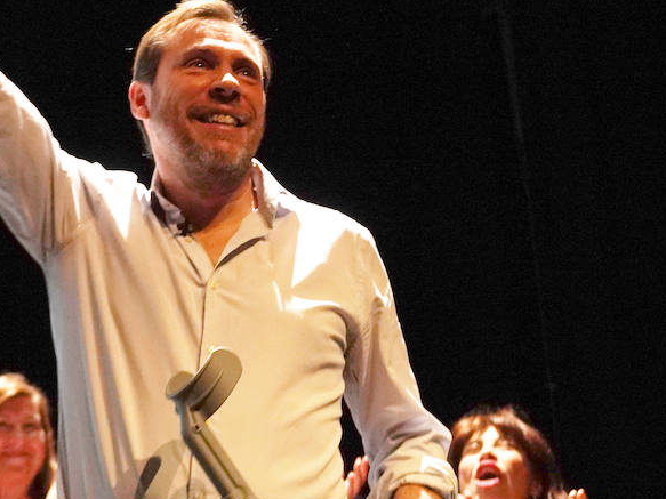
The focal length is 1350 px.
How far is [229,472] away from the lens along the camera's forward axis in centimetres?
123

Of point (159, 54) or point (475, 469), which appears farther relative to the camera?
point (475, 469)

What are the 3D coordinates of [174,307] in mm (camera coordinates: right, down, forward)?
(-170, 62, 1441)

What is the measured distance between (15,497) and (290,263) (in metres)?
1.68

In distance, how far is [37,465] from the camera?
3.02 m

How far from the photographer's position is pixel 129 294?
1.45m

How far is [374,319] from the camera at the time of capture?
1.60 m

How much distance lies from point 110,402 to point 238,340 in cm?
15

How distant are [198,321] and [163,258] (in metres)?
0.09

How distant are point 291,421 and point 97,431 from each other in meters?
0.20

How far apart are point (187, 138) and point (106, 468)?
39 cm

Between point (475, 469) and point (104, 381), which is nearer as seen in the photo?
point (104, 381)

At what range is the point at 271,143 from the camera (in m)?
3.91

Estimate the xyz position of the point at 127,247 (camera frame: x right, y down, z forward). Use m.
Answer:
(-0.23, 0.00, 1.47)

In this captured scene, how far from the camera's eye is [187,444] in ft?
4.15

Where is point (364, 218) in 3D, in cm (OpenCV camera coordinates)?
(9, -9, 400)

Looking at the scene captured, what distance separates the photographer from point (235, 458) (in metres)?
1.36

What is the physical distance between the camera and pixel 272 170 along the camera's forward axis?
3875mm

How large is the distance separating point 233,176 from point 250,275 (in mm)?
126

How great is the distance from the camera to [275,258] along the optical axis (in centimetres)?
152
